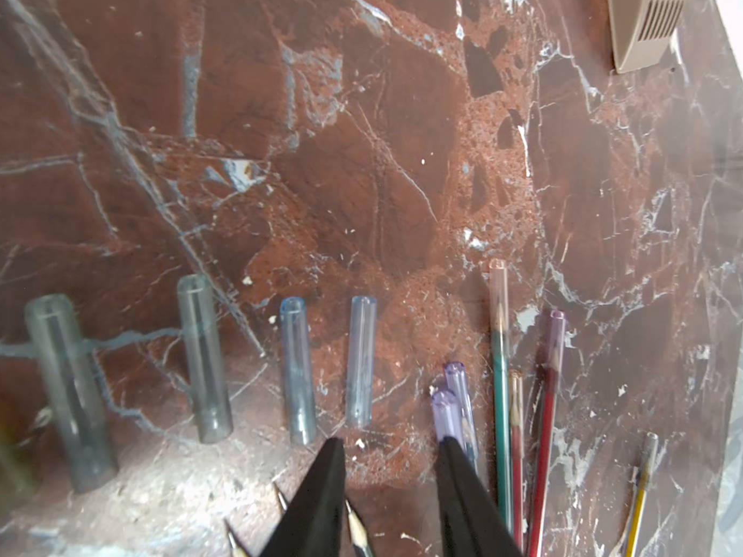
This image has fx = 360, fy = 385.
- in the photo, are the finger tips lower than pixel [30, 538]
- No.
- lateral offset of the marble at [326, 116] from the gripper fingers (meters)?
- From here, 0.023 m to the left.
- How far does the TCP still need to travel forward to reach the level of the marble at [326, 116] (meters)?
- Something like 0.077 m.
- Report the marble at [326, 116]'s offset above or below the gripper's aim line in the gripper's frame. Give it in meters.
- Roughly 0.069 m up.
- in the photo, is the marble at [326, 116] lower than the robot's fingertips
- No.
